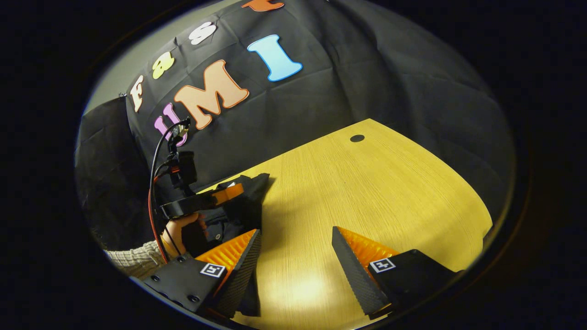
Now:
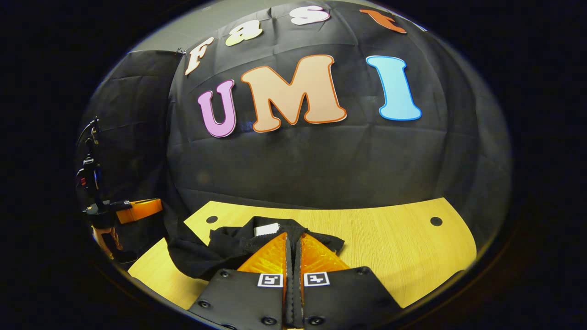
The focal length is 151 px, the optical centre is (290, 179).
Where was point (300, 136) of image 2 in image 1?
[227, 119]
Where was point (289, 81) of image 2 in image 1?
[203, 89]
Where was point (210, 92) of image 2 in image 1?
[160, 117]
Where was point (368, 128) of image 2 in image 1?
[266, 93]
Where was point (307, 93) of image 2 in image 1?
[217, 90]
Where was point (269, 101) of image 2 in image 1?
[198, 106]
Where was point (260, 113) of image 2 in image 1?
[196, 117]
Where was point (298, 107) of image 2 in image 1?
[217, 102]
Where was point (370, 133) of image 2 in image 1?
[269, 95]
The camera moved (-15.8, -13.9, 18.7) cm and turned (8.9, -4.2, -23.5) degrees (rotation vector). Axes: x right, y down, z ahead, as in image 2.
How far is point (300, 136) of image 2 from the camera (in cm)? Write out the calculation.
In image 1: (227, 119)
Lens distortion: too large to triangulate
Depth ≈ 51.5 cm
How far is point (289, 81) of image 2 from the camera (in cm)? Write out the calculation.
In image 1: (203, 89)
Lens distortion: too large to triangulate
Depth ≈ 42.4 cm
